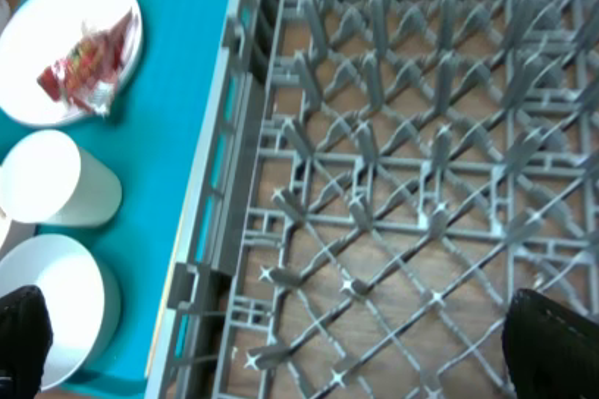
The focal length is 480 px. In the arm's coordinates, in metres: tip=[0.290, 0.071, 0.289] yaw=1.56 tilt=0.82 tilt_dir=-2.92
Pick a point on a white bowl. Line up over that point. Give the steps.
White bowl: pixel (52, 264)
Spot straight below the gripper: (367, 320)
Error right in the picture ≈ -0.277 m
Error up in the picture ≈ 0.043 m
Picture right, in the arm's axes = (cos(yaw), sin(yaw)) = (cos(1.56), sin(1.56)) = (0.011, 1.000)
Picture up, in the arm's axes = (-sin(yaw), cos(yaw)) = (-1.000, 0.011)
Move = error right · picture right + error up · picture up = -0.277 · (0.011, 1.000) + 0.043 · (-1.000, 0.011) = (-0.046, -0.277) m
New position = tip + move = (0.290, 0.071) + (-0.046, -0.277) = (0.244, -0.206) m
Distance to move = √((-0.046)² + (-0.277)²) = 0.281 m
Lined up already (within 0.02 m)? 0.281 ≥ 0.02, so no
